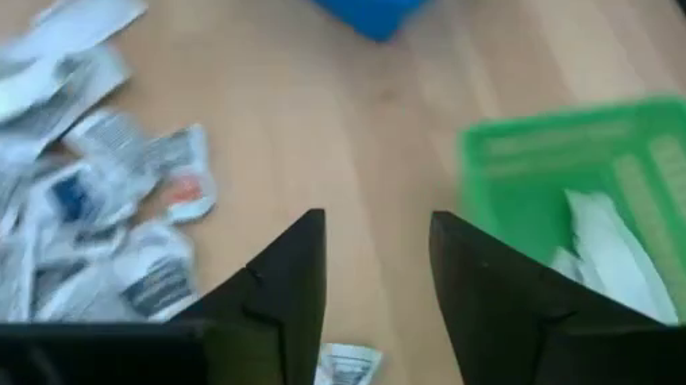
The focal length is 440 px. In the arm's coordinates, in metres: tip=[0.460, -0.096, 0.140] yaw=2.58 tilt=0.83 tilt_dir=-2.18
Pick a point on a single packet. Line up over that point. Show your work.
Single packet: pixel (342, 374)
Spot straight below the gripper: (341, 315)
Gap right in the picture ≈ 0.000 m
Gap up in the picture ≈ -0.028 m
Picture right, in the arm's axes = (cos(yaw), sin(yaw)) = (cos(2.58), sin(2.58)) = (-0.846, 0.533)
Picture up, in the arm's axes = (-sin(yaw), cos(yaw)) = (-0.533, -0.846)
Move = gap right · picture right + gap up · picture up = 0.000 · (-0.846, 0.533) + (-0.028) · (-0.533, -0.846) = (0.015, 0.024) m
New position = tip + move = (0.460, -0.096) + (0.015, 0.024) = (0.475, -0.072) m
Distance to move = √(0.015² + 0.024²) = 0.028 m
Lined up already (within 0.02 m)? 0.028 ≥ 0.02, so no
